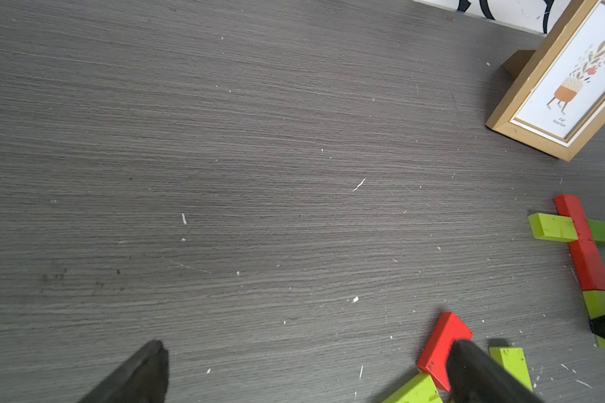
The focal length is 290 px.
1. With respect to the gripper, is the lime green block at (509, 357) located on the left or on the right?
right
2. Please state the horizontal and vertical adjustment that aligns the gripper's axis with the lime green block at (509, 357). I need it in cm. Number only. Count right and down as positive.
20.5, 17.9
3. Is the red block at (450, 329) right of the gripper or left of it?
right
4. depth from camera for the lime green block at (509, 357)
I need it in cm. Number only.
29.0
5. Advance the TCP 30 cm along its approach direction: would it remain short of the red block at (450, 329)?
no
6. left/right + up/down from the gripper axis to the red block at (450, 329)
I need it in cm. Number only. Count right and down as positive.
14.3, 15.1
